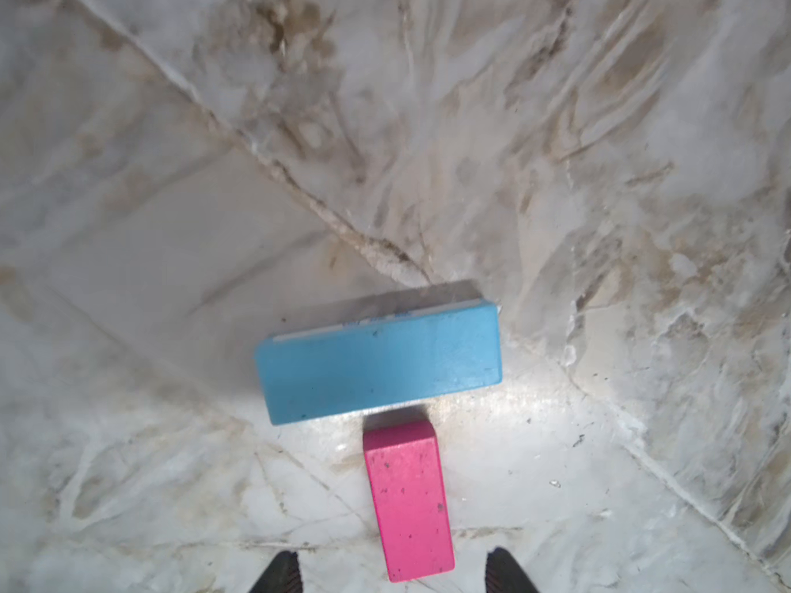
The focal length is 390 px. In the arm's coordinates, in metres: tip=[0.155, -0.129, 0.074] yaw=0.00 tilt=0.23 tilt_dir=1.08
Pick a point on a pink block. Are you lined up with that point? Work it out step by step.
Pink block: pixel (399, 449)
Spot straight below the gripper: (379, 453)
Error right in the picture: about 0.007 m
Error up in the picture: about 0.001 m
Picture right, in the arm's axes = (cos(yaw), sin(yaw)) = (cos(0.00), sin(0.00)) = (1.000, 0.000)
Picture up, in the arm's axes = (-sin(yaw), cos(yaw)) = (0.000, 1.000)
Move = error right * picture right + error up * picture up = 0.007 * (1.000, 0.000) + 0.001 * (0.000, 1.000) = (0.007, 0.001) m
Target = tip + move = (0.155, -0.129) + (0.007, 0.001) = (0.162, -0.128) m
Length of the move = sqrt(0.007^2 + 0.001^2) = 0.007 m
Lined up (within 0.02 m)? 0.007 < 0.02, so yes
